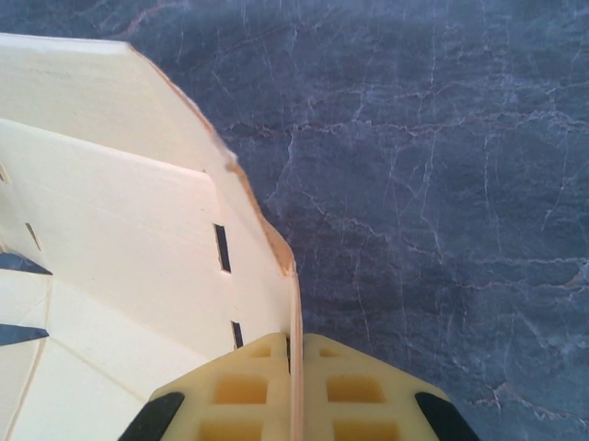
**Is the paper box seen at (121, 239) farther from the camera than the spot at pixel (165, 391), or is it the other way around?**
the paper box seen at (121, 239)

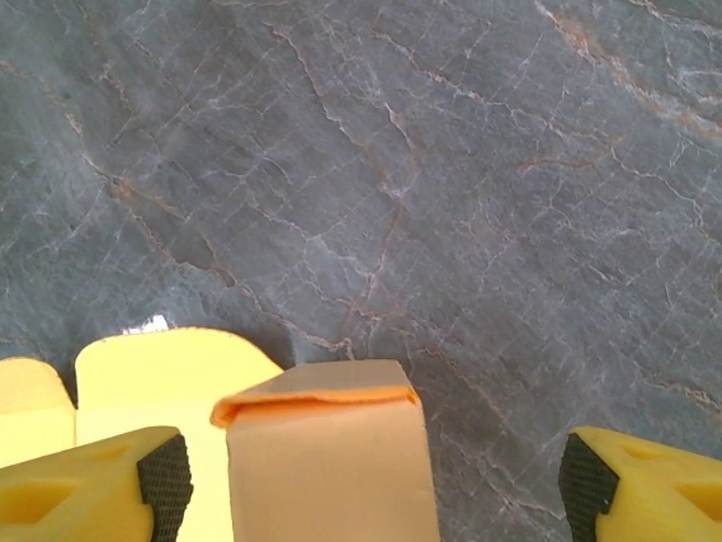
**Is the spot at pixel (152, 79) farther from the camera than the spot at pixel (188, 527), or is it the other way around?**
the spot at pixel (152, 79)

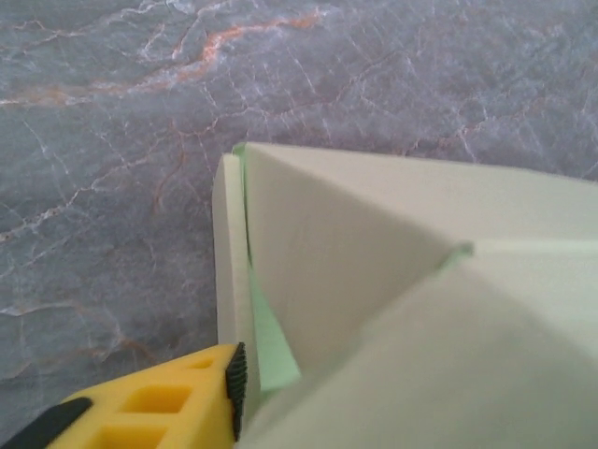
**Is the worktop seen at (112, 140) farther from the camera than the spot at pixel (234, 101), or is it the other way around?**
the spot at pixel (234, 101)

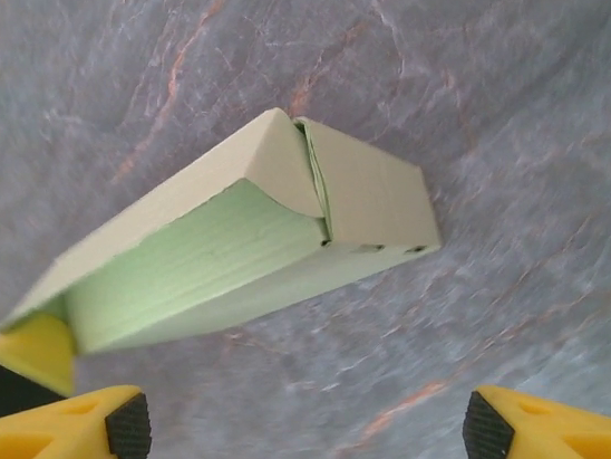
**Is the spot at pixel (115, 207) farther from the camera than the spot at pixel (449, 241), or is it the other way around?**
the spot at pixel (115, 207)

